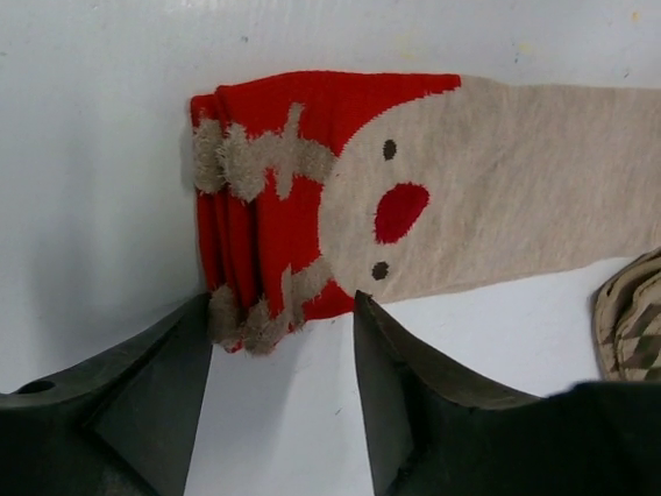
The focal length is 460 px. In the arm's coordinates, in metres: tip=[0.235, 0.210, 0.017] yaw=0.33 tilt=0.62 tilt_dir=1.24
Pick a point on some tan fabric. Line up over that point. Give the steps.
Tan fabric: pixel (628, 302)
Going straight down, the gripper lands at: (281, 304)
Error right in the image ≈ 0.201 m
Error up in the image ≈ -0.048 m
Image right, in the arm's axes = (cos(yaw), sin(yaw)) = (cos(0.33), sin(0.33)) = (0.946, 0.324)
Image up, in the arm's axes = (-sin(yaw), cos(yaw)) = (-0.324, 0.946)
Move = error right × image right + error up × image up = 0.201 × (0.946, 0.324) + (-0.048) × (-0.324, 0.946) = (0.206, 0.020) m
Target = tip + move = (0.235, 0.210) + (0.206, 0.020) = (0.441, 0.230) m
Length of the move = √(0.206² + 0.020²) = 0.207 m
Lined up before moving (within 0.02 m)? 0.207 ≥ 0.02, so no
